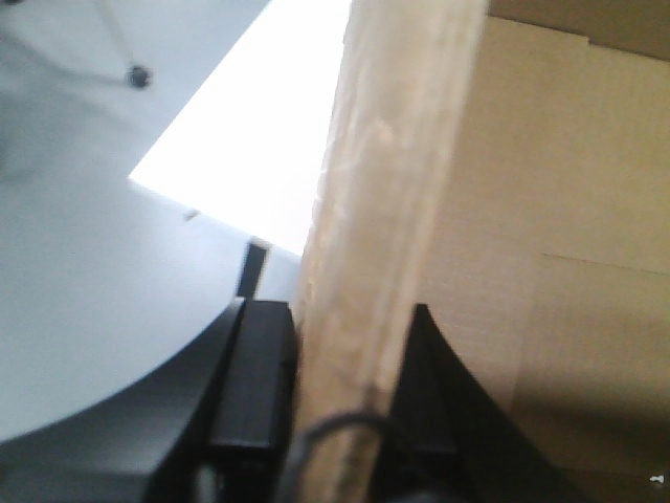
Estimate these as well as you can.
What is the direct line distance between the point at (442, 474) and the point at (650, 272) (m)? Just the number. 0.314
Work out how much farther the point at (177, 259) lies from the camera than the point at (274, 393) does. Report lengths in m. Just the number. 1.154
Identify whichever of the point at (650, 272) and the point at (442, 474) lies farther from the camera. point at (650, 272)
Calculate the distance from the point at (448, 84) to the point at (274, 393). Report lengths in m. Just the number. 0.055
